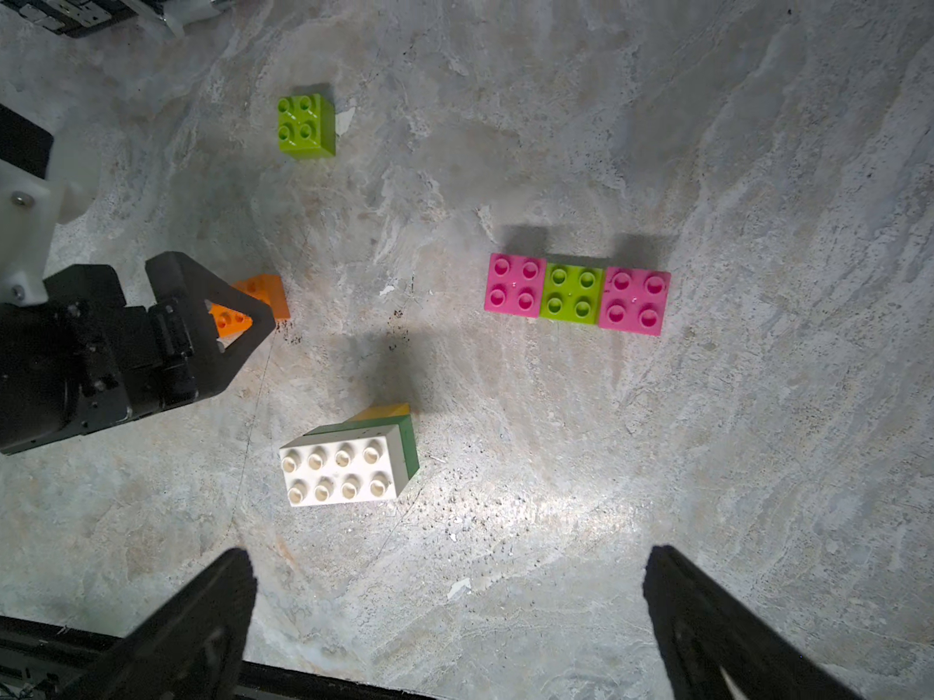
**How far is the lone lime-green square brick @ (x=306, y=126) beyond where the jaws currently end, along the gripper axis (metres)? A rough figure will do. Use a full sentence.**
Along the tool axis, the lone lime-green square brick @ (x=306, y=126) sits beyond the tool tip by 0.22 m.

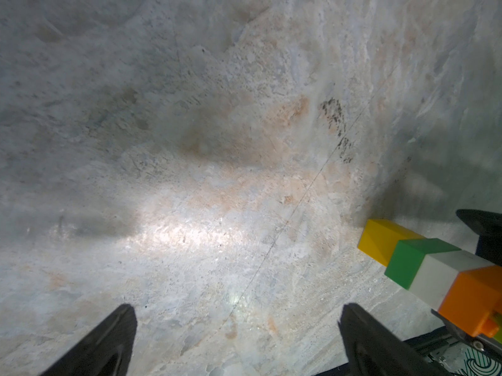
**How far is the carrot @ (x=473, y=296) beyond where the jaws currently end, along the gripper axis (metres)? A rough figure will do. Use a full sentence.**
Along the tool axis, the carrot @ (x=473, y=296) sits beyond the tool tip by 0.03 m.

